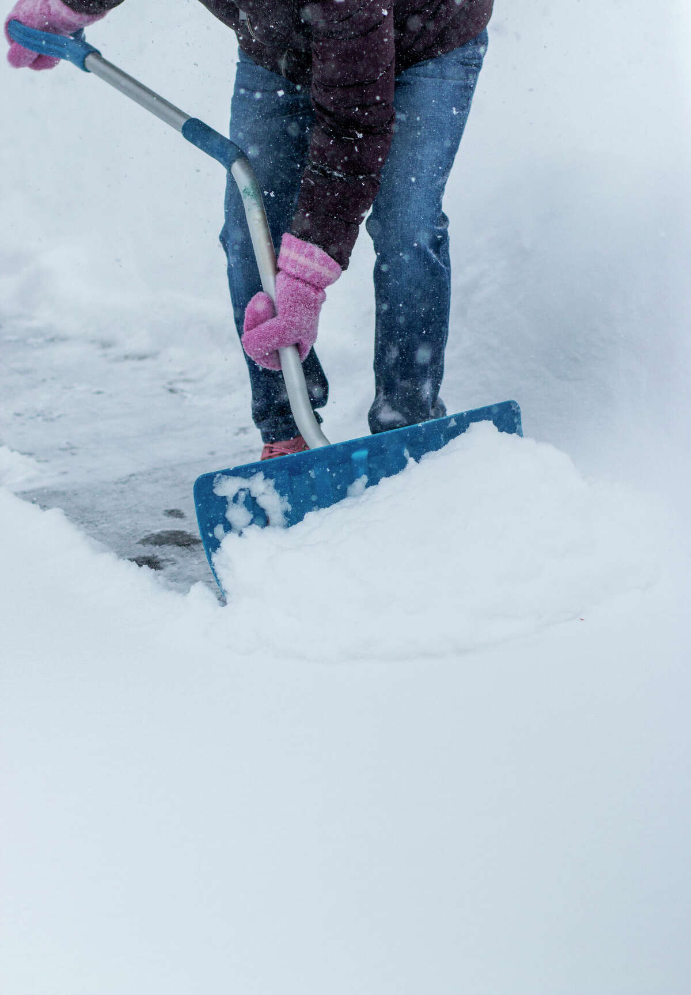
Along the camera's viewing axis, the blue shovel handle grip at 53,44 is 2.64 metres out.
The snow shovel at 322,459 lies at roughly 2.27 metres from the camera.
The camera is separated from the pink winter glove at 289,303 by 2.29 metres.
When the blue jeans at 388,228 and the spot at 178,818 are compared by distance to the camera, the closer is the spot at 178,818.
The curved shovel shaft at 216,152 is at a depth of 2.41 metres.
